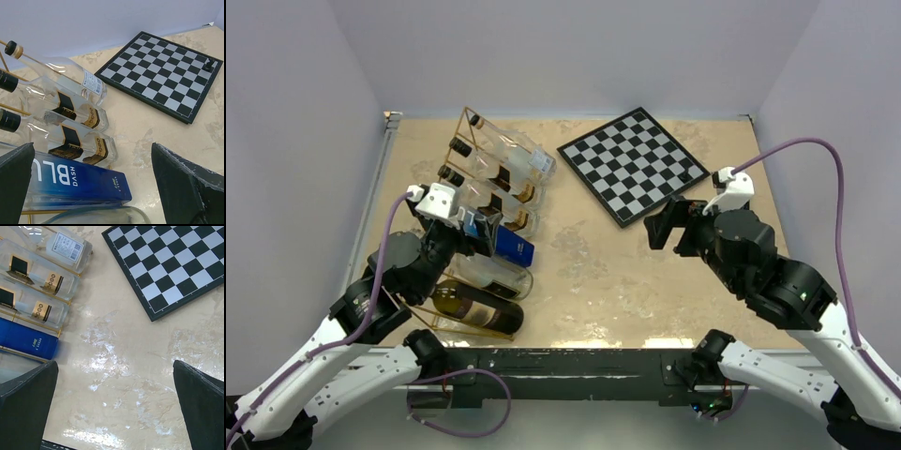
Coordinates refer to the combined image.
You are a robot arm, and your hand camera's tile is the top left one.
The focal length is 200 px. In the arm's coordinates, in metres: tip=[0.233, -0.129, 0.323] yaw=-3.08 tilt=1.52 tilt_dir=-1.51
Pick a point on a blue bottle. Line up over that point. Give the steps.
Blue bottle: pixel (74, 179)
Spot straight below the gripper: (96, 211)
Gap right in the image ≈ -0.032 m
Gap up in the image ≈ 0.034 m
Image right, in the arm's axes = (cos(yaw), sin(yaw)) = (cos(-3.08), sin(-3.08)) = (-0.998, -0.062)
Image up, in the arm's axes = (-sin(yaw), cos(yaw)) = (0.062, -0.998)
Move = gap right * image right + gap up * image up = -0.032 * (-0.998, -0.062) + 0.034 * (0.062, -0.998) = (0.034, -0.032) m
Goal = tip + move = (0.233, -0.129) + (0.034, -0.032) = (0.267, -0.161) m
Distance to move = sqrt(0.034^2 + (-0.032)^2) = 0.047 m
Lined up already (within 0.02 m)? 0.047 >= 0.02, so no
